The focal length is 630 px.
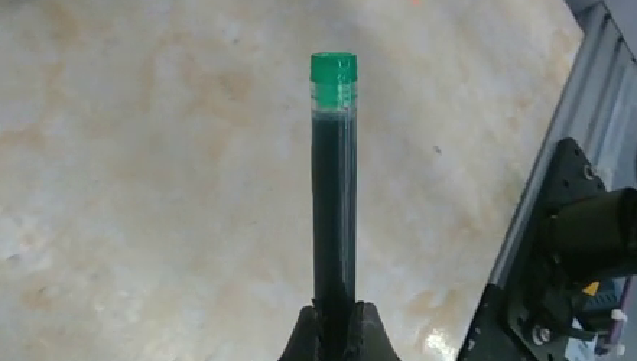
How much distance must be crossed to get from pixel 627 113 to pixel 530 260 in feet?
0.930

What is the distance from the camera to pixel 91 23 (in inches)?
10.85

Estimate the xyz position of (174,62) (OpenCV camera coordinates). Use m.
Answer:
(-0.066, -0.054, 0.297)

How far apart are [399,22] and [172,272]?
23.9cm

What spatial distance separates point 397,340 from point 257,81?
0.524 ft

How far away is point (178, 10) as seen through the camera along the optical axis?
30.7 centimetres

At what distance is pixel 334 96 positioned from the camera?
126 millimetres

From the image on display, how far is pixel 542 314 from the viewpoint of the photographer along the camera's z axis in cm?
42.0

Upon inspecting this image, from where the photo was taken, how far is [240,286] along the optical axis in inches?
11.32

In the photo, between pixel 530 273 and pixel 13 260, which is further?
pixel 530 273

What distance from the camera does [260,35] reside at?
337 mm

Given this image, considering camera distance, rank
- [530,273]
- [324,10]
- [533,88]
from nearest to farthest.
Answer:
[324,10] < [530,273] < [533,88]

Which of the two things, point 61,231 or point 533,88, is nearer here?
point 61,231

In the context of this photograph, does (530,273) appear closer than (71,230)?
No

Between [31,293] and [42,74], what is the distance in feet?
0.287

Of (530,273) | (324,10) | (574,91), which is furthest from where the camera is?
(574,91)

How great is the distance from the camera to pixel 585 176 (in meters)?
0.518

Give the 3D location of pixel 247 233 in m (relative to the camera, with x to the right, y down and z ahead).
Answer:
(-0.033, 0.025, 0.298)

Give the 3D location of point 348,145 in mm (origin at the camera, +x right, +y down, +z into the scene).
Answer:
(6, -7, 130)

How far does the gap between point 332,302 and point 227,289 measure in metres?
0.153

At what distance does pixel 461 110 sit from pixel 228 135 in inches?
7.79

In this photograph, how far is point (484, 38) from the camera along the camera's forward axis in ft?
1.596

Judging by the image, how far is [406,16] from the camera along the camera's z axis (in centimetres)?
42.6
